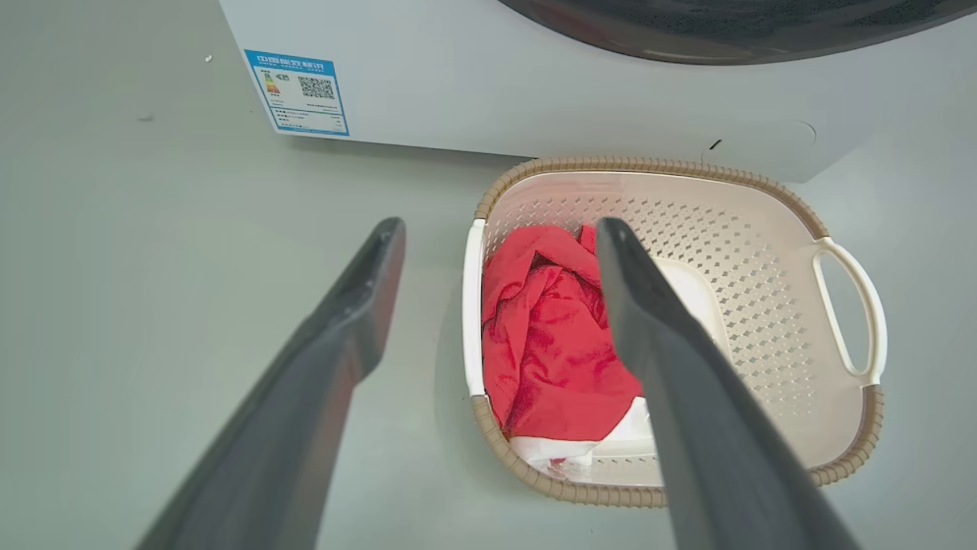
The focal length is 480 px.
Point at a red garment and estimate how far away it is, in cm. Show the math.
Pixel: (560, 384)
Edges: (516, 230), (579, 440)
Apparent span = sqrt((579 - 516)^2 + (440 - 230)^2) = 219 px
Physical span ≈ 16.0 cm
Distance from the camera = focal length * physical span / apparent span = 480 * 16.0 / 219 = 35.1 cm
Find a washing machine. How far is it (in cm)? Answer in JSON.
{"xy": [717, 3], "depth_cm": 29.4}
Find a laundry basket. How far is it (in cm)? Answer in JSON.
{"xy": [734, 237], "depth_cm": 44.8}
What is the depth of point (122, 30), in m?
0.540
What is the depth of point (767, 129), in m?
0.459
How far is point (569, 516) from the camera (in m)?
0.399
